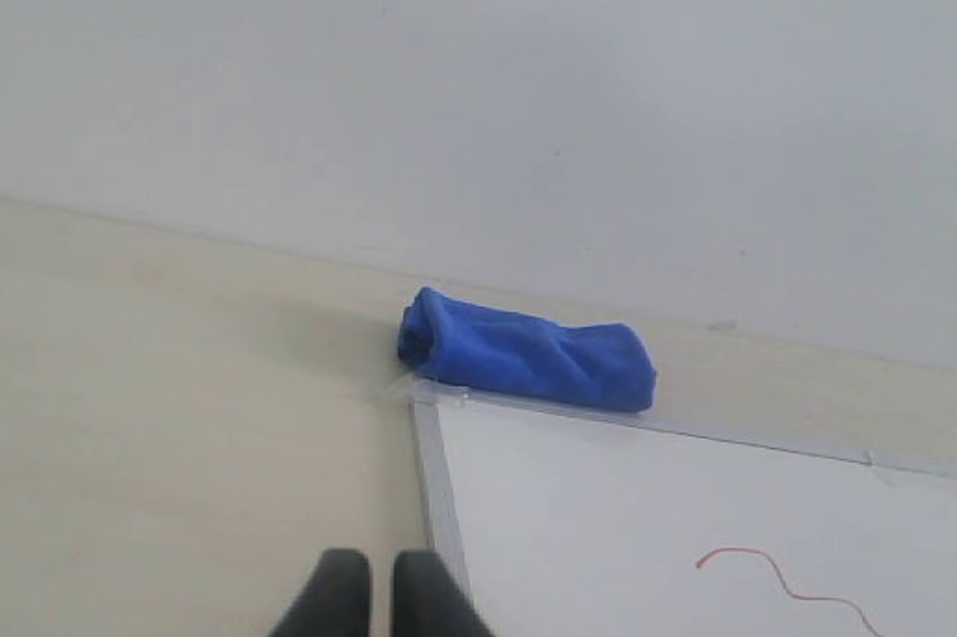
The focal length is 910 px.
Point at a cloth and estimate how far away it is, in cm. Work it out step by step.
Location: (528, 350)
Edges: (401, 329), (654, 378)
Apparent size = sqrt((654 - 401)^2 + (378 - 329)^2) = 258 px
True size ≈ 15.7 cm
Distance = focal length * true size / apparent size = 910 * 15.7 / 258 = 55.4 cm
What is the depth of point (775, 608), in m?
0.442
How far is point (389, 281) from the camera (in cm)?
65.6
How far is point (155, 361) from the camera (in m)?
0.503
